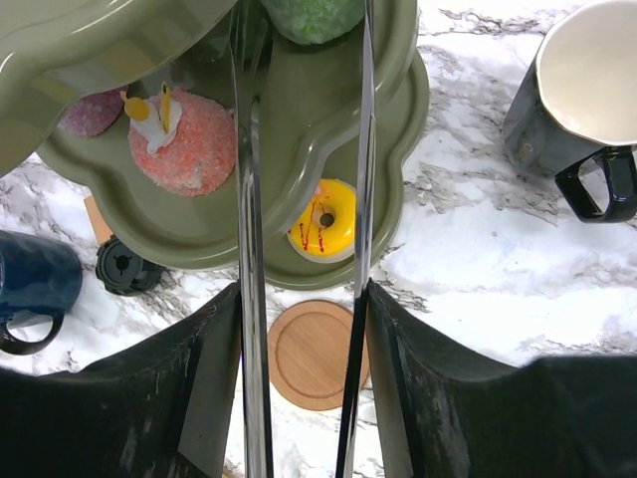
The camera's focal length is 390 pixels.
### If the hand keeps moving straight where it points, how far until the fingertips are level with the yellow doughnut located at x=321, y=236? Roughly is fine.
0.12 metres.

